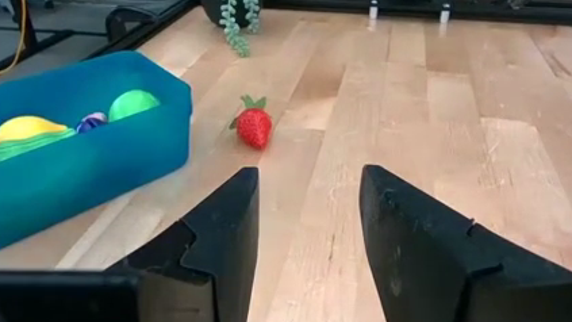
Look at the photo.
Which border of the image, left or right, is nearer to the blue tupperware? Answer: left
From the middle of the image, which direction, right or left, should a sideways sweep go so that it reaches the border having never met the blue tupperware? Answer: right
